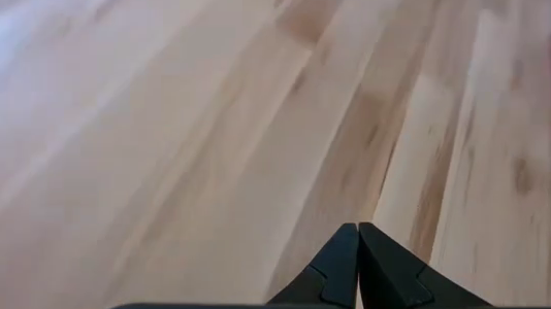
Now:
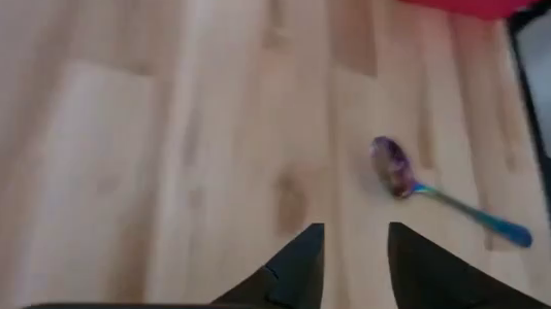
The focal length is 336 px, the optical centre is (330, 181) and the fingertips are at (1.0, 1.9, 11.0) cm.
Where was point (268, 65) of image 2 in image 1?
[513, 98]
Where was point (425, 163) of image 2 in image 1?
out of view
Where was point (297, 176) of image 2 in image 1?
[526, 162]
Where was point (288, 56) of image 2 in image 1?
[524, 97]
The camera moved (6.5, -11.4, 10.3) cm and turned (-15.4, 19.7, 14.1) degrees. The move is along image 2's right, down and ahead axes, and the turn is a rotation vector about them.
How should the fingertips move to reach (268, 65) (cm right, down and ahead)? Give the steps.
In image 1: (513, 98)
Lens distortion: small
With the camera's turn undone = (513, 98) rotated by (15.4, -19.7, -14.1) degrees = (360, -22)
Shift in x = 360 - 268 = 92 px
Pixels from centre = 360 - 330 = 30 px
Depth = (focal length * move right - pixels from centre * move ahead) / shift = (336 * 6.5 - 30 * 10.3) / 92 = (2184 - 309) / 92 = 1875 / 92 = 20.4 cm
Right of the camera = (x - centre x) * depth / focal length = (268 - 330) * 20.4 / 336 = -3.8 cm
Down from the camera = (y - centre y) * depth / focal length = (65 - 181) * 20.4 / 336 = -7.0 cm
From the fingertips = (right, down, depth) - fingertips = (-3.8, -7.0, 20.4) - (1.0, 1.9, 11.0) = (-4.8, -8.9, 9.4) cm
Would closing now pinch that exact spot? no
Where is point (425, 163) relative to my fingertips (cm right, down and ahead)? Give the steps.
In image 1: out of view, so can't triangulate
Depth by eye: about 23.9 cm
Right of the camera = (x - centre x) * depth / focal length = (425 - 330) * 23.9 / 336 = 6.8 cm
Down from the camera = (y - centre y) * depth / focal length = (163 - 181) * 23.9 / 336 = -1.3 cm
From the fingertips = (right, down, depth) - fingertips = (6.8, -1.3, 23.9) - (1.0, 1.9, 11.0) = (5.8, -3.2, 12.9) cm
Would closing now pinch that exact spot? no
